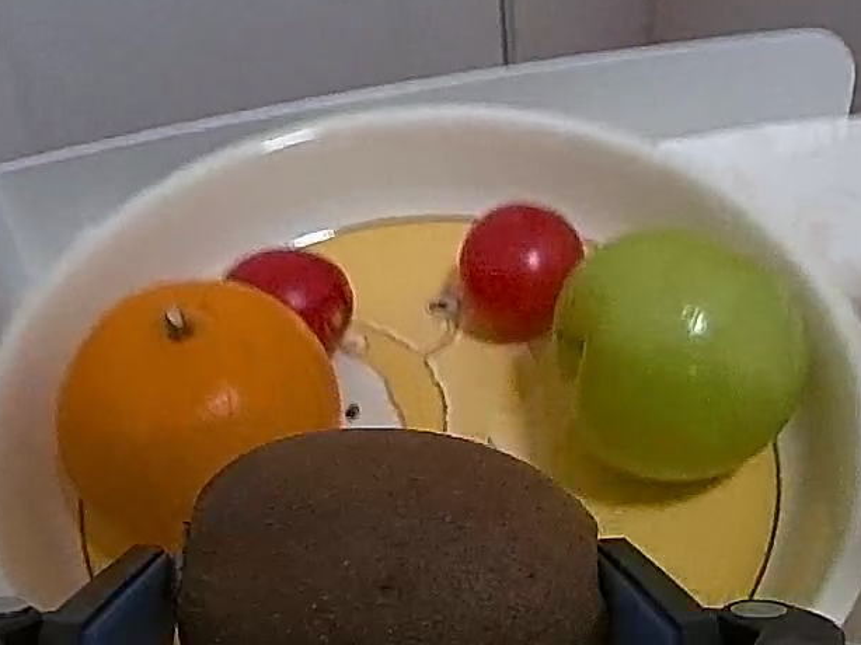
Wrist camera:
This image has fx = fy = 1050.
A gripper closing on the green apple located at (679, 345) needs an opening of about 0.053 m.
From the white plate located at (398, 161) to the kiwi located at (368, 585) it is 0.182 m.
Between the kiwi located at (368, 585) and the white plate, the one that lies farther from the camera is the white plate.
